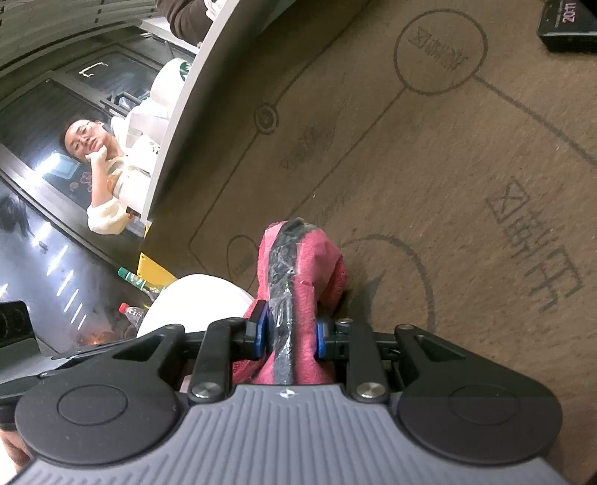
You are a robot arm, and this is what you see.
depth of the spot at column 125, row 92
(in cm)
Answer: 133.1 cm
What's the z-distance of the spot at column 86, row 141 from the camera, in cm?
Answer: 69.2 cm
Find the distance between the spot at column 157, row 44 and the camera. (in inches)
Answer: 65.9 in
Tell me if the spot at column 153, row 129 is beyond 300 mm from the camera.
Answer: yep
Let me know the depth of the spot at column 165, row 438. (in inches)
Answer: 1.6 in
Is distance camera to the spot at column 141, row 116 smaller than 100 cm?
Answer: yep
